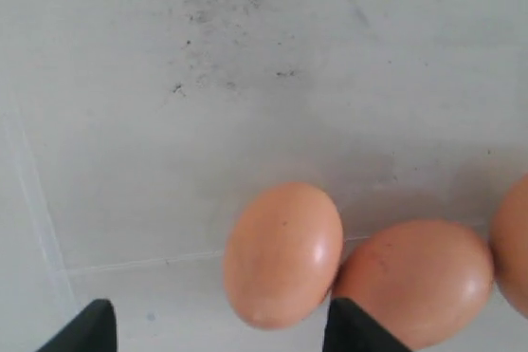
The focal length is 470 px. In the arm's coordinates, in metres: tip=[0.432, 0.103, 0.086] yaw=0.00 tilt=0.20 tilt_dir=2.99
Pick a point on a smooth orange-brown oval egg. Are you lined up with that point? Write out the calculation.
Smooth orange-brown oval egg: at (284, 246)
Spot straight below the gripper: (245, 257)
Offset right in the image ≈ 0.014 m
Offset up in the image ≈ 0.006 m
Image right, in the arm's axes = (cos(yaw), sin(yaw)) = (cos(0.00), sin(0.00)) = (1.000, 0.000)
Image up, in the arm's axes = (-sin(yaw), cos(yaw)) = (0.000, 1.000)
Move = offset right × image right + offset up × image up = 0.014 × (1.000, 0.000) + 0.006 × (0.000, 1.000) = (0.014, 0.006) m
Goal = tip + move = (0.432, 0.103) + (0.014, 0.006) = (0.446, 0.109) m
Distance to move = √(0.014² + 0.006²) = 0.015 m
Lined up (within 0.02 m)? 0.015 < 0.02, so yes
